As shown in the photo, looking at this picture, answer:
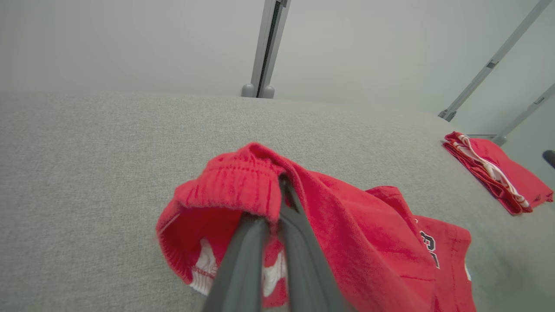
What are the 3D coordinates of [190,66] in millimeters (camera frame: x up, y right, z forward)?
(292, -258, 623)

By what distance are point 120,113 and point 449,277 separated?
1.487ft

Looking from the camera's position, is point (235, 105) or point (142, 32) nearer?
point (235, 105)

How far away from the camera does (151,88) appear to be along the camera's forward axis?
2.069 ft

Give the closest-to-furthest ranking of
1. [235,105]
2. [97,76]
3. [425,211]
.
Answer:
[425,211] < [235,105] < [97,76]

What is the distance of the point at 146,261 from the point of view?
16.9 centimetres

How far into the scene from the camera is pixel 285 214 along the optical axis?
0.080 m

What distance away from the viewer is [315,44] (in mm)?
678

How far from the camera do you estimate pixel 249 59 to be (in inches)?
25.92

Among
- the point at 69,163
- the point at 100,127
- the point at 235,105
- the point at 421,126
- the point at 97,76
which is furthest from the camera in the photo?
the point at 97,76

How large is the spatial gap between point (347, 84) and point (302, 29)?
291mm

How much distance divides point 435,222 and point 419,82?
0.887 metres

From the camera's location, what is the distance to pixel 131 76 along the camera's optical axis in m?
0.593

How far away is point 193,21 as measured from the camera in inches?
21.30

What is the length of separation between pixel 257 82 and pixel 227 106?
404mm

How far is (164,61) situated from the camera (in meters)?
0.593

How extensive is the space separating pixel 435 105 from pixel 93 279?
1.359m

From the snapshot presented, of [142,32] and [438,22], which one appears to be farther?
[438,22]

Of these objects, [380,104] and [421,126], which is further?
[380,104]

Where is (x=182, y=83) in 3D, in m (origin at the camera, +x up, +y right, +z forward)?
(0.253, -0.294, 0.653)

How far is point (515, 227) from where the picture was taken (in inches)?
12.56

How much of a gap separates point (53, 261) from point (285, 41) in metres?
0.698

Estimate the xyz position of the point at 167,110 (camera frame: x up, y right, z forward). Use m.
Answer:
(0.082, -0.166, 0.318)
